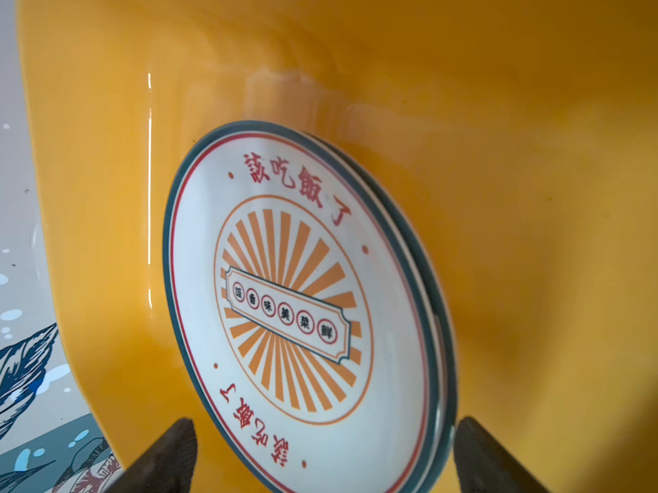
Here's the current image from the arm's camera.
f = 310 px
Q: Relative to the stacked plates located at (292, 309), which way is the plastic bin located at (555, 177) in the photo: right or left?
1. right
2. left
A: 1. right
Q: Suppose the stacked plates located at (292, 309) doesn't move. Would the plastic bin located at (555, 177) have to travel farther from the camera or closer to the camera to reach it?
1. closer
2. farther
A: 2. farther
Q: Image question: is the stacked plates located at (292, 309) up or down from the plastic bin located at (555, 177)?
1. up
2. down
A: 2. down
